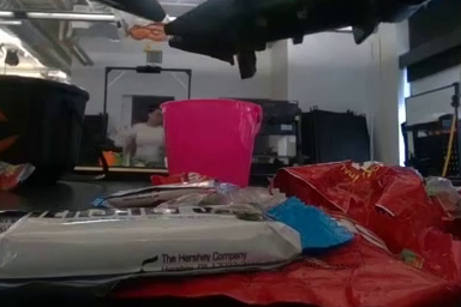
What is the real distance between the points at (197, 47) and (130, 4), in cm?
9.2
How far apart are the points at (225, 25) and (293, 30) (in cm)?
7.8
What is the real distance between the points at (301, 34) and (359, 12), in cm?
5.9
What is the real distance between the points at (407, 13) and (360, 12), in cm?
5.6
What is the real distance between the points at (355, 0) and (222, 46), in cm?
14.3
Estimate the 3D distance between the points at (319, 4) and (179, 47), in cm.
15.6
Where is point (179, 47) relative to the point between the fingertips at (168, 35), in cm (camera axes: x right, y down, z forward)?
1.2, 1.2, 0.9
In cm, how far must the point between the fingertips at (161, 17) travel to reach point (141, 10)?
3.0
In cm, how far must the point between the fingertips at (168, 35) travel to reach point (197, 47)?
3.5
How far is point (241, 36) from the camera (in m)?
0.454
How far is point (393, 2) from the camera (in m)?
0.394
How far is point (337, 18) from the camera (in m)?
0.405
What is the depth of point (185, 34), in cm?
42.0
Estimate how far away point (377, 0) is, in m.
0.411
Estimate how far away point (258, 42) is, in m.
0.425
